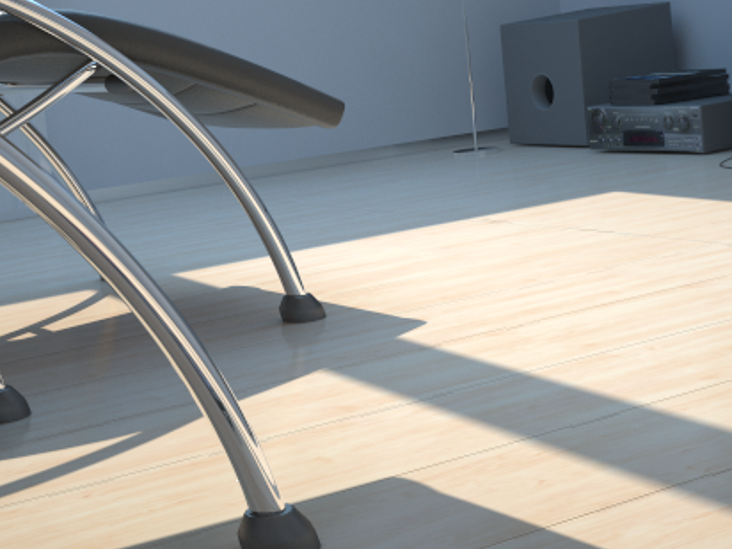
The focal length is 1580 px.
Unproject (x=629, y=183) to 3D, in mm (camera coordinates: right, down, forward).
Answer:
(668, -230, 3985)

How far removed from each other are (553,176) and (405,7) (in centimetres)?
125

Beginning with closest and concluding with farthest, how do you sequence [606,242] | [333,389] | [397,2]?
[333,389]
[606,242]
[397,2]

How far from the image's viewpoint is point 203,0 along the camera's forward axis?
16.1 ft

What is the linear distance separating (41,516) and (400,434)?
0.43 metres

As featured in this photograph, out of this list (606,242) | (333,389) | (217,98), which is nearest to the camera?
(333,389)

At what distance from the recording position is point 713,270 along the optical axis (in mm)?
2697

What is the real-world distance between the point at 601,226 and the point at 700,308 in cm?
93

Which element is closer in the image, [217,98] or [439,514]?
[439,514]

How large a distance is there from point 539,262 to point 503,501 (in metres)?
1.41

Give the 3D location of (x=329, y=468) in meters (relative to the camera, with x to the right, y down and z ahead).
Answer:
(-0.04, 0.21, 1.75)

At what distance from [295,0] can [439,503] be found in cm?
368

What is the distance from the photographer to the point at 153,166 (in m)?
4.86

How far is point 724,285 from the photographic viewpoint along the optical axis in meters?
2.57

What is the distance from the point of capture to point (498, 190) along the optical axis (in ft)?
13.5

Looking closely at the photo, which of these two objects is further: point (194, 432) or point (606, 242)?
point (606, 242)

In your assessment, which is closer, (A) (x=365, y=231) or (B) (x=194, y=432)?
(B) (x=194, y=432)

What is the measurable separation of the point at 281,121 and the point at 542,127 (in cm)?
245

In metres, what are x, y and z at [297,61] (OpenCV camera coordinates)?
(-0.22, -0.70, 5.10)

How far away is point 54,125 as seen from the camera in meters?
4.68

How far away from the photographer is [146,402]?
214 centimetres

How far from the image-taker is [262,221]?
255cm

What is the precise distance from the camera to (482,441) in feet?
5.90
